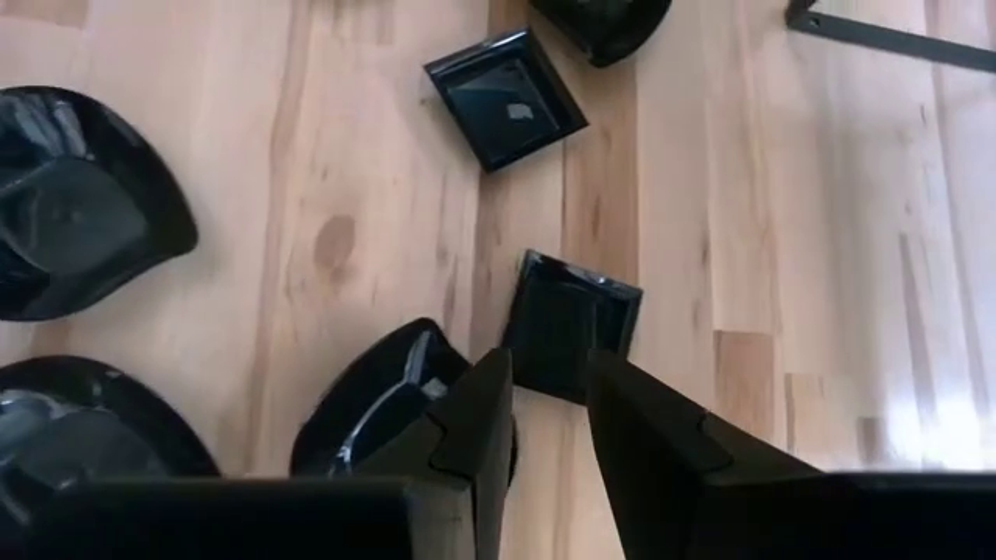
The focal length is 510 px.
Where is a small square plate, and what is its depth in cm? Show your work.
Location: (573, 324)
Opposite edges: (548, 393), (586, 272)
Span in pixels = √((586 − 548)² + (393 − 272)²) = 127 px
True span ≈ 6.1 cm
Distance = focal length × true span / span in pixels = 510 × 6.1 / 127 = 24.5 cm
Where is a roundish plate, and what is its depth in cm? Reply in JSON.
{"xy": [382, 408], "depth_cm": 20.7}
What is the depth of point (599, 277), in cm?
24.6
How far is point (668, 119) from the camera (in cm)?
28.7
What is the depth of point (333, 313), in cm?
22.7
